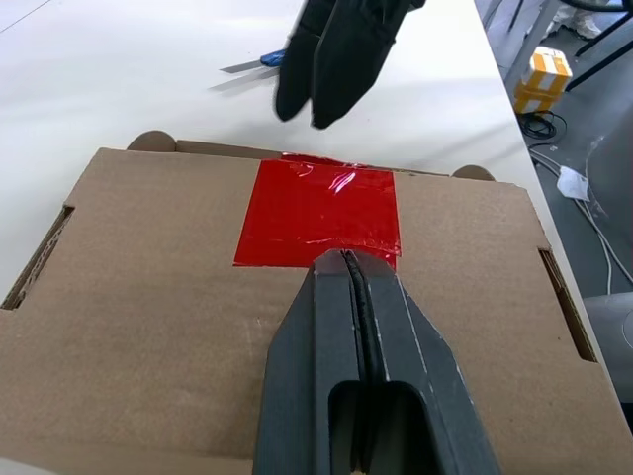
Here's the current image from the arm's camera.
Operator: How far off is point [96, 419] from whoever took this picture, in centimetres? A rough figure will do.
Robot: 8
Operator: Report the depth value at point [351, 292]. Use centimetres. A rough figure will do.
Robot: 7
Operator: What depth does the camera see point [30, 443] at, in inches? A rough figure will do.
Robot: 3
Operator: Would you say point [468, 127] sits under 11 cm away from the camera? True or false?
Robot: false
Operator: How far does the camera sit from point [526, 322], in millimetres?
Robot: 102
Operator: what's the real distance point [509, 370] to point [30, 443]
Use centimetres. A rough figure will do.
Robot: 11
